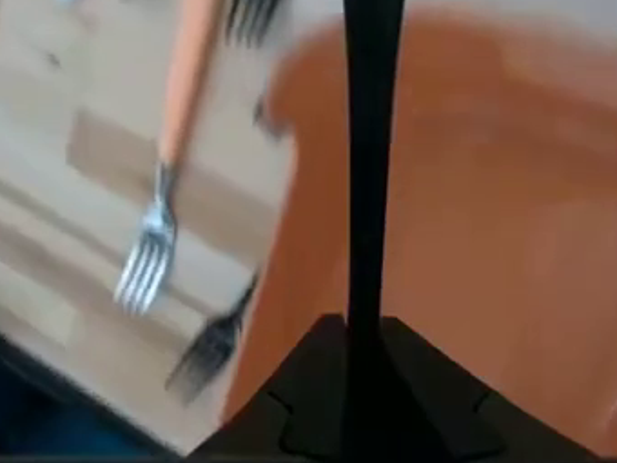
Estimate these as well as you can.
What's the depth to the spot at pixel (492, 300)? ~28.2 cm
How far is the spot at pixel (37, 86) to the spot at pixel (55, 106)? ~1.8 cm
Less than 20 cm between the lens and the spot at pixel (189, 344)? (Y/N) N
